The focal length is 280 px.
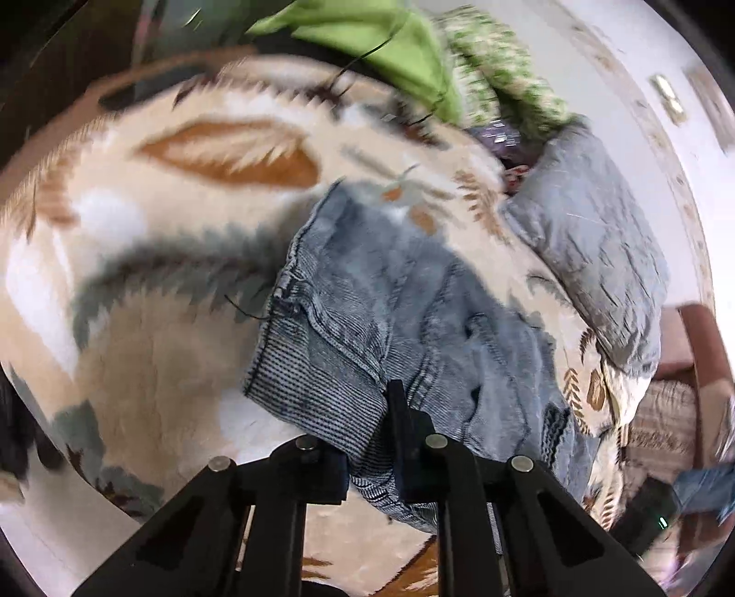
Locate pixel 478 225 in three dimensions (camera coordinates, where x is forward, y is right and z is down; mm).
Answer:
(364, 159, -129)

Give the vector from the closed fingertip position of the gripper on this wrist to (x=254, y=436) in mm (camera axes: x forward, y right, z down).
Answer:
(4, -60, 30)

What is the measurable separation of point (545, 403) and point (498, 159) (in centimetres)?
52.5

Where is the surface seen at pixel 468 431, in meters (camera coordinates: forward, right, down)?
(0.171, 0.069, 0.078)

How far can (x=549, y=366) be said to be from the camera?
291 millimetres

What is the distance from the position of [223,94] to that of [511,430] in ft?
1.43

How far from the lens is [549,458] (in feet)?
0.81

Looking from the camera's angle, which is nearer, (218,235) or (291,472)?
(291,472)

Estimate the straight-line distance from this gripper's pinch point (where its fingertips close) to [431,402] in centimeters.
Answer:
4.7

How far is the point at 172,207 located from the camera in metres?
0.15

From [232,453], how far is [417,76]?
0.51m

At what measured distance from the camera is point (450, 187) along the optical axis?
361mm

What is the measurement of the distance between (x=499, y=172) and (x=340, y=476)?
0.62 metres

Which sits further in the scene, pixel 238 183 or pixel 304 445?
pixel 238 183

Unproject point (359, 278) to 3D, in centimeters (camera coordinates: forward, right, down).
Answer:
(14.8, -0.4, -2.0)

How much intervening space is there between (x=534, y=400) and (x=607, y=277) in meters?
0.40

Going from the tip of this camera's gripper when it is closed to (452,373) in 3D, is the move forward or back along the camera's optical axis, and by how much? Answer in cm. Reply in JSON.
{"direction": "forward", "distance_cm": 4.5}

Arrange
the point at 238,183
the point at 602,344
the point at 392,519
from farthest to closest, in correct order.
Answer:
the point at 602,344 > the point at 238,183 > the point at 392,519

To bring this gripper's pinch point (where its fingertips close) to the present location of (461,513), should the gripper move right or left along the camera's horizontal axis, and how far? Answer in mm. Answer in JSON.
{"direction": "right", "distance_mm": 21}

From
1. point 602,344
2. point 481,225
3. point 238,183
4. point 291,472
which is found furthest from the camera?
point 602,344

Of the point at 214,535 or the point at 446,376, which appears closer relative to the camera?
the point at 214,535

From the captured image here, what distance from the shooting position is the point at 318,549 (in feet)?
0.42

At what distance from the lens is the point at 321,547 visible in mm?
128

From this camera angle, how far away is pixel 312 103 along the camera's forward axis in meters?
0.27

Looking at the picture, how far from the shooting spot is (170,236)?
5.56 inches

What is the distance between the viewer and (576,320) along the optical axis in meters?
0.49

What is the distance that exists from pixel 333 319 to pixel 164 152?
197 millimetres
